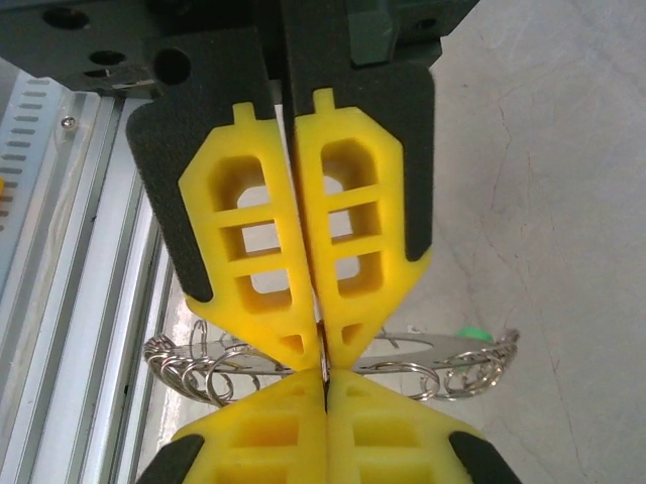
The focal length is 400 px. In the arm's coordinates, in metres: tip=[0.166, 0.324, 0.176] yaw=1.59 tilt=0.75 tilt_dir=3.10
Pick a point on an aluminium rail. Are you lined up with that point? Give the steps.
Aluminium rail: at (81, 252)
Going straight down, the gripper lands at: (309, 374)
Error right in the image ≈ -0.157 m
Error up in the image ≈ 0.081 m
Image right, in the arm's axes = (cos(yaw), sin(yaw)) = (cos(1.59), sin(1.59)) = (-0.019, 1.000)
Image up, in the arm's axes = (-sin(yaw), cos(yaw)) = (-1.000, -0.019)
Move = error right · image right + error up · image up = -0.157 · (-0.019, 1.000) + 0.081 · (-1.000, -0.019) = (-0.078, -0.159) m
Target = tip + move = (0.166, 0.324) + (-0.078, -0.159) = (0.088, 0.165) m
Distance to move = √((-0.078)² + (-0.159)²) = 0.177 m
Lined up (within 0.02 m)? 0.177 ≥ 0.02, so no
